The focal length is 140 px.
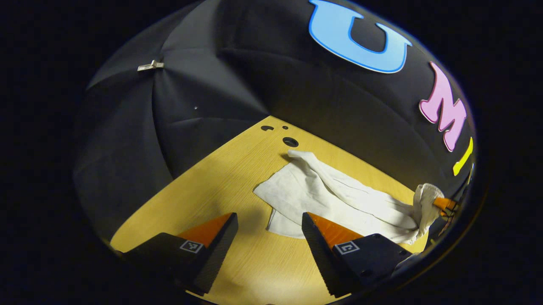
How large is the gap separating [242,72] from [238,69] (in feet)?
0.070

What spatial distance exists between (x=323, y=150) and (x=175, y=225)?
0.488m

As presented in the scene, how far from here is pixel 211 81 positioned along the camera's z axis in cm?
41.6

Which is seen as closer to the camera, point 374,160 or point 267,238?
point 267,238

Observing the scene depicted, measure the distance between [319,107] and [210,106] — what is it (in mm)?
425

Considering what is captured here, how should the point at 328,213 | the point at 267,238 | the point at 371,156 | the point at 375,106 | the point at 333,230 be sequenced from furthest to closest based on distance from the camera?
the point at 371,156 → the point at 375,106 → the point at 328,213 → the point at 267,238 → the point at 333,230

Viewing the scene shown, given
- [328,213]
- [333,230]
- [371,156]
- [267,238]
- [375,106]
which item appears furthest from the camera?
[371,156]

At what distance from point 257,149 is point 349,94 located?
337 millimetres

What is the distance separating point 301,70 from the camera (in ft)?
1.089

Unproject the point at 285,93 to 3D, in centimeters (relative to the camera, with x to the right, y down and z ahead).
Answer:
(4.9, -25.0, 43.3)

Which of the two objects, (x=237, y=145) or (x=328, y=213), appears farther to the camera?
(x=237, y=145)

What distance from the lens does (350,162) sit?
0.455m

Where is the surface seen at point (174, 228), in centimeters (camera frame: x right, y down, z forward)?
(-14.9, 12.8, 13.8)

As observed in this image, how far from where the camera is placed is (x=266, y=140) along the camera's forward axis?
1.347 ft

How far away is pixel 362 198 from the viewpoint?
1.007ft

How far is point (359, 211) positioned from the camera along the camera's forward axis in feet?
0.878

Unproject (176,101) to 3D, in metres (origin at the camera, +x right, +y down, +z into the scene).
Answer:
(-0.385, -0.252, 0.411)

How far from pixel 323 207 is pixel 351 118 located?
337mm

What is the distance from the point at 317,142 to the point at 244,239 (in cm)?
44.2

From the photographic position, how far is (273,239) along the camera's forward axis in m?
0.181

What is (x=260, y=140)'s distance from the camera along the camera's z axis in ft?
1.326

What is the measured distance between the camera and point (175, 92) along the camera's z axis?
0.387 meters
